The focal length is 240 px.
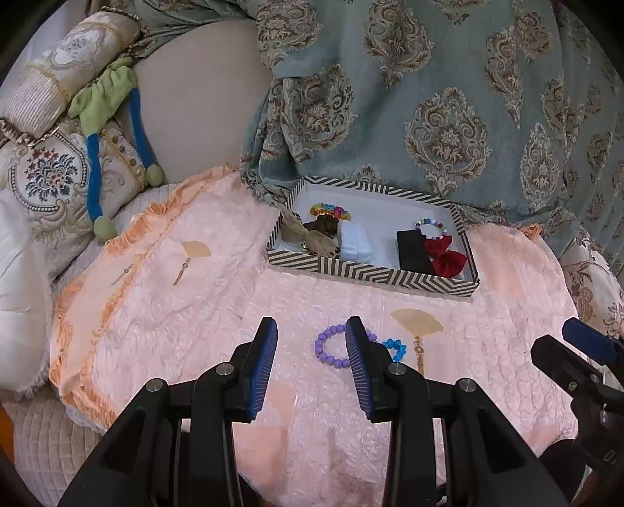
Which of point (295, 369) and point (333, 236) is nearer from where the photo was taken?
point (295, 369)

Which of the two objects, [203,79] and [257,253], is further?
[203,79]

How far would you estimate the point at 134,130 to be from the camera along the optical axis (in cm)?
53.4

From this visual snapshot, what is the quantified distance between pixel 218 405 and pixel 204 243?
38.8cm

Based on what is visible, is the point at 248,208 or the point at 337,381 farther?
the point at 248,208

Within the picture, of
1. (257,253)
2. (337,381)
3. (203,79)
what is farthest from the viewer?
(203,79)

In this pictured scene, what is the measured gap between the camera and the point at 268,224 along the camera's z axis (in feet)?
1.43

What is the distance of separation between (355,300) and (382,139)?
352mm

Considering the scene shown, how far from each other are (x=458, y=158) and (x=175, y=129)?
0.77m

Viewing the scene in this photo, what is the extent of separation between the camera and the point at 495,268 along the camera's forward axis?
0.36 m

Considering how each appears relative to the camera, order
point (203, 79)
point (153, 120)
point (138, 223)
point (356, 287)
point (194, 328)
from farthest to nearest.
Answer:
1. point (153, 120)
2. point (203, 79)
3. point (138, 223)
4. point (356, 287)
5. point (194, 328)

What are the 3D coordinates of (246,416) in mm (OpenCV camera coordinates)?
(-21, 49, 62)

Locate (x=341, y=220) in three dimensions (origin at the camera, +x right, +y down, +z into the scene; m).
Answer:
(0.047, -0.068, 0.390)

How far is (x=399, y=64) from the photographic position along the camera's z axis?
0.36 meters

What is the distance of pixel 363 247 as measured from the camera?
34.5cm

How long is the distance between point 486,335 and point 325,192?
0.40 metres

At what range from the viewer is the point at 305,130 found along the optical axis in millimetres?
463

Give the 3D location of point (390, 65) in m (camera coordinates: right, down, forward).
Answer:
(0.163, -0.405, 0.353)

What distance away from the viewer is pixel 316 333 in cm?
28.0

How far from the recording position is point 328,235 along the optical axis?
388mm

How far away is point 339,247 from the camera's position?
353 mm

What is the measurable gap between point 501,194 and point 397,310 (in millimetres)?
416

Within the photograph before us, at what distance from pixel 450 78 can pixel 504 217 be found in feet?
1.15
